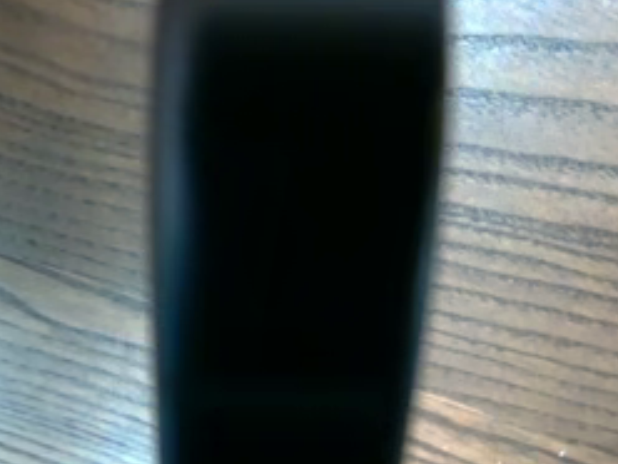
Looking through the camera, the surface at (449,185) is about 8.4 inches away.
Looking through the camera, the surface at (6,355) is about 8.3 inches away.
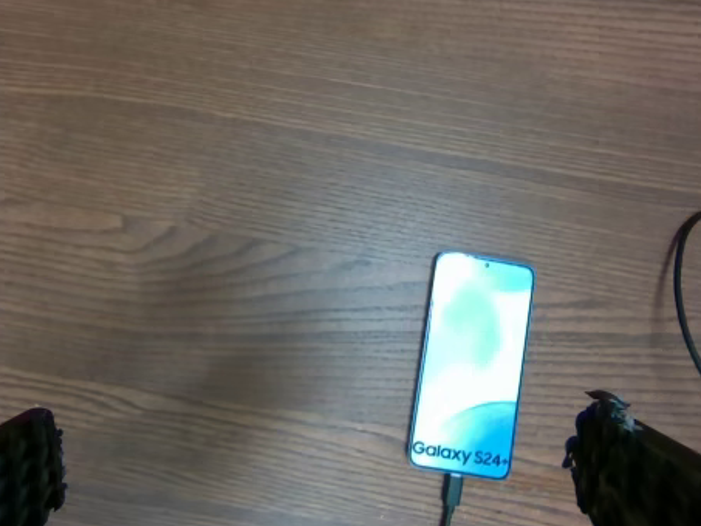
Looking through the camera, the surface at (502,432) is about 14.8 inches away.
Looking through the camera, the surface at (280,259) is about 14.7 inches away.
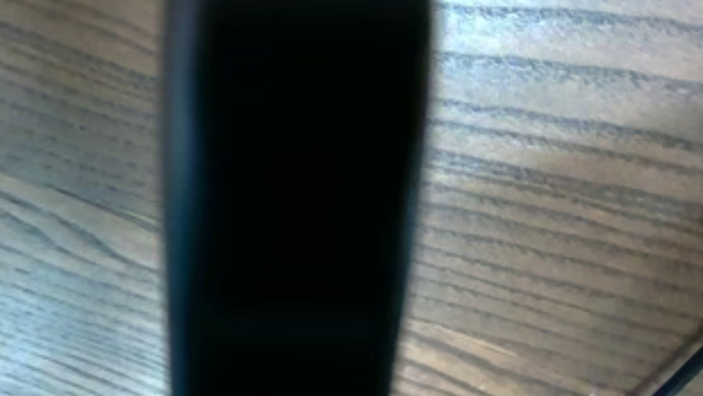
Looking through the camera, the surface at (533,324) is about 9.5 inches away.
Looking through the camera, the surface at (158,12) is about 7.3 inches away.
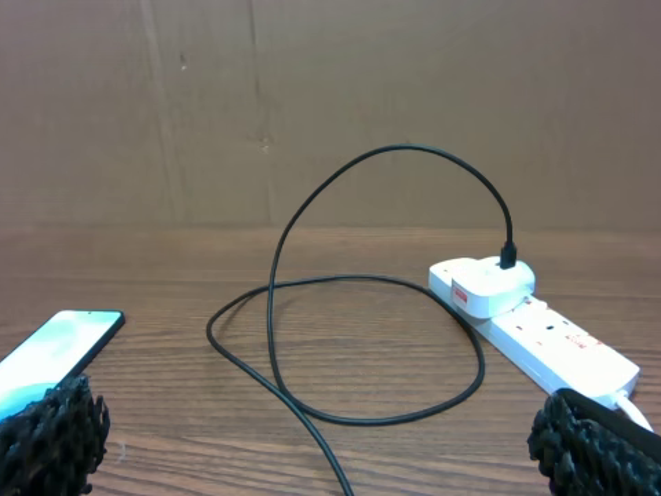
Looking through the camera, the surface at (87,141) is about 25.0 inches away.
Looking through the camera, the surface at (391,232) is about 24.1 inches away.
